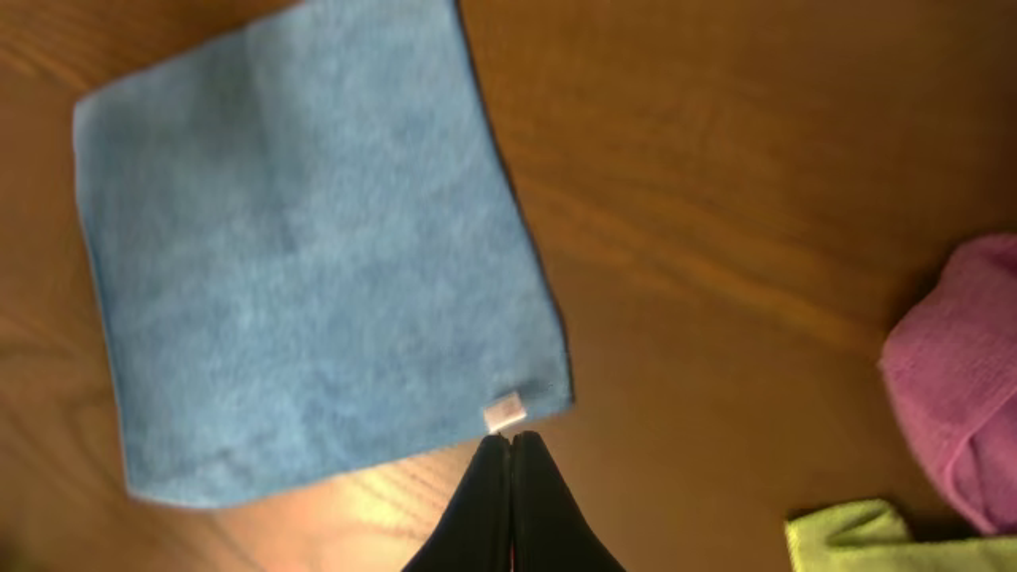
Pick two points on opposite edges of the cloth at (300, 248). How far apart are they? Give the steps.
Actual span ≈ 30.4 cm
Opposite edges: (240, 31), (361, 466)
Span in pixels = sqrt((361 - 240)^2 + (466 - 31)^2) = 452 px
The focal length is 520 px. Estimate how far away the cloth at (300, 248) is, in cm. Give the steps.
Distance = focal length * actual span / span in pixels = 520 * 30.4 / 452 = 35.0 cm
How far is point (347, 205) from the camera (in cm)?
32.8
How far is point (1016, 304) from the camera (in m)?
0.22
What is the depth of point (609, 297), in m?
0.29
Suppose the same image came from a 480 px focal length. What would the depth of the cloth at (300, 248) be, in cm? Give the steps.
Distance = focal length * actual span / span in pixels = 480 * 30.4 / 452 = 32.3 cm
